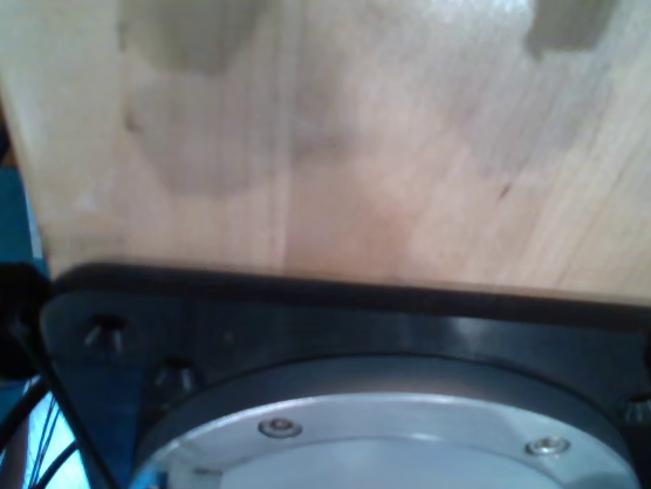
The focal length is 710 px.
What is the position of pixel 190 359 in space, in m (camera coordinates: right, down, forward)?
(-0.027, 0.023, 0.145)

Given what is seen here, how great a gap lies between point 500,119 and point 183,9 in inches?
1.90

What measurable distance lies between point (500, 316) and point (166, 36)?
7.8cm

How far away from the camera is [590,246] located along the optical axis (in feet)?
0.414

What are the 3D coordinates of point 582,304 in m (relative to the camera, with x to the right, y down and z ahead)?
(0.049, 0.011, 0.137)

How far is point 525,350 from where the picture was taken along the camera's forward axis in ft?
0.458

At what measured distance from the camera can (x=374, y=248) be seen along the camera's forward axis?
12.8 centimetres

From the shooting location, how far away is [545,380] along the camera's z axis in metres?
0.143

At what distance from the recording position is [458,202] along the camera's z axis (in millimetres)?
120

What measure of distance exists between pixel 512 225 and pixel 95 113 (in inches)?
2.78

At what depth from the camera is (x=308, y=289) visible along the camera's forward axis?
0.134 metres

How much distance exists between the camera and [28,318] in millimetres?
146

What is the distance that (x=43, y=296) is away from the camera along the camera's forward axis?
0.150 meters

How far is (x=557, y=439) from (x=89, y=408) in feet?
0.328

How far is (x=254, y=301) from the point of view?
13.2cm

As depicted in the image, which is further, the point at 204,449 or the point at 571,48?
the point at 204,449

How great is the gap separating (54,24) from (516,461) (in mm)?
116

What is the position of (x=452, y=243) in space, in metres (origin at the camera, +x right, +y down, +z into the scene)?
(0.023, 0.000, 0.127)

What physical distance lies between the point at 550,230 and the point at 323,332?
46 mm

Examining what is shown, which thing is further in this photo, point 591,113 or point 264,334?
point 264,334
